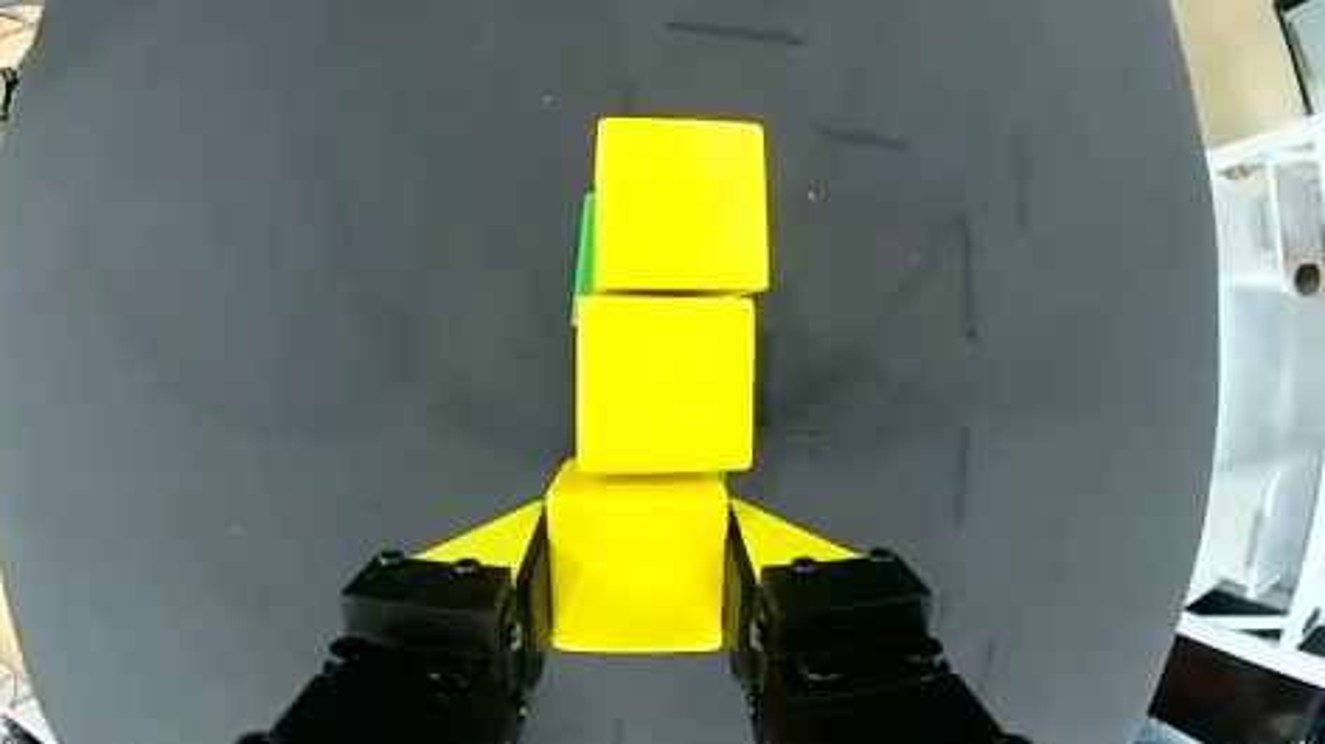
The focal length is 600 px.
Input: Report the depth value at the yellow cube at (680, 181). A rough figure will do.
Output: The yellow cube at (680, 181) sits about 0.10 m away.
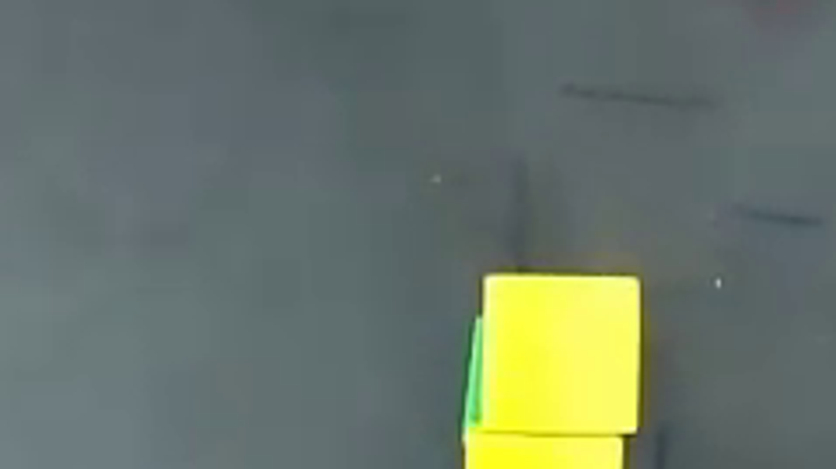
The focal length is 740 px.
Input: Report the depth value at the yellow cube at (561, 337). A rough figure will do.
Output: The yellow cube at (561, 337) sits about 0.14 m away.
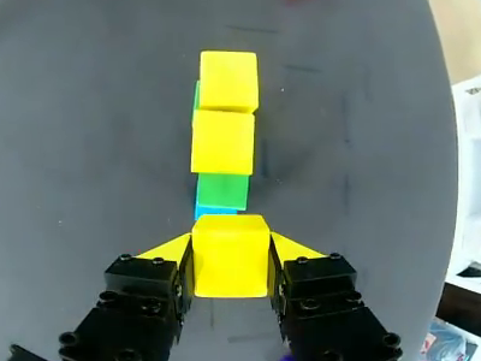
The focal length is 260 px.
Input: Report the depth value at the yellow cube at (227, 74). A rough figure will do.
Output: The yellow cube at (227, 74) sits about 0.13 m away.
